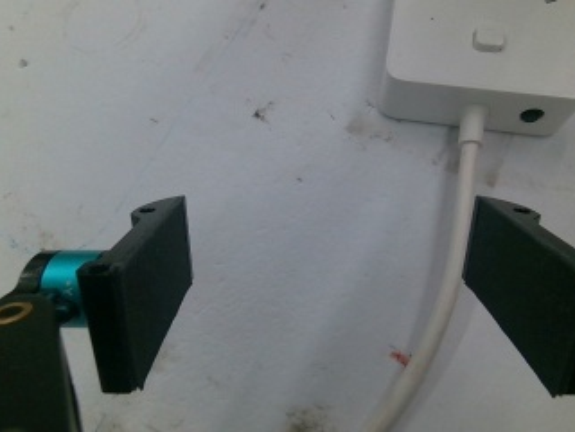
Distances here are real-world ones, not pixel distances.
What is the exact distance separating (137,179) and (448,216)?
0.154 m

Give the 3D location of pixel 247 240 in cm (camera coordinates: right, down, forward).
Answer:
(-1.9, 1.1, 18.4)

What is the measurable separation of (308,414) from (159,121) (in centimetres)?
16.3

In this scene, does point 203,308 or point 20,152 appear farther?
point 20,152

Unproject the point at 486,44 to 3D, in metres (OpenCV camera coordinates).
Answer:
(0.086, -0.075, 0.167)

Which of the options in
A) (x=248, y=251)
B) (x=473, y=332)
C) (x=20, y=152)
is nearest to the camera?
(x=473, y=332)

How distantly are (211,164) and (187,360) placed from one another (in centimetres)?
9.4

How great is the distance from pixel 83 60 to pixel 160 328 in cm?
21.2

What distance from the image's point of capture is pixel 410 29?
0.177 metres

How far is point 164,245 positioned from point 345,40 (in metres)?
0.175

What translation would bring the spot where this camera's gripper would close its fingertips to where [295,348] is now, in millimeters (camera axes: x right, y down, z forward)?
(-8, 48, 52)

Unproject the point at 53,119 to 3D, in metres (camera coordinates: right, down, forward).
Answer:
(-0.133, -0.055, 0.222)

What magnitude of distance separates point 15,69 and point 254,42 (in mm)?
149

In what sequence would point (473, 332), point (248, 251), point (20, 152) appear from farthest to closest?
point (20, 152) > point (248, 251) > point (473, 332)

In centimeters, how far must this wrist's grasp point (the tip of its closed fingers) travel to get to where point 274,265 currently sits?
6.9

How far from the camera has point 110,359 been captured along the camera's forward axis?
7.3 cm

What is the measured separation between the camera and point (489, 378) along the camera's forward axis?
0.152 meters

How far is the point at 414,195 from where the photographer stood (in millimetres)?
182

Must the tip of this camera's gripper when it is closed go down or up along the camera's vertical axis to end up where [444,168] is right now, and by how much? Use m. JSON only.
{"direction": "up", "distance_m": 0.030}

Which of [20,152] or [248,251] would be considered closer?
[248,251]

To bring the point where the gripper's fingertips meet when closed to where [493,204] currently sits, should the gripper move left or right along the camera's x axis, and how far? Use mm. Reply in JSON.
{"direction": "right", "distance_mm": 40}

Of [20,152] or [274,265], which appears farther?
[20,152]

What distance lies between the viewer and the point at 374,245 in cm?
17.6

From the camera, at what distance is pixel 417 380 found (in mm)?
153

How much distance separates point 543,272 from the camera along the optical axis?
77 millimetres

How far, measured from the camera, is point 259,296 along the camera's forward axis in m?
0.174

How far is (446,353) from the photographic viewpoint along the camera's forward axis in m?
0.157
